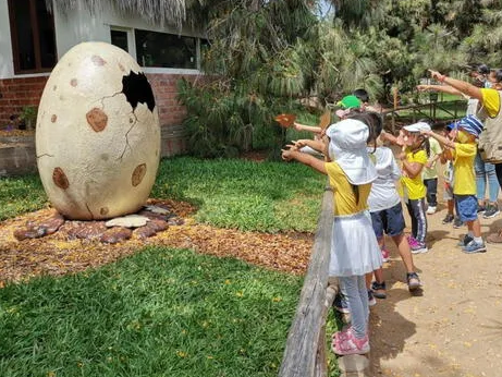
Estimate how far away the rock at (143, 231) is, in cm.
463.3
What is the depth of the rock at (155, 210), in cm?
526.6
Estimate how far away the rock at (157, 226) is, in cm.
481.2
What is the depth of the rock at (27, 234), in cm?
443.8
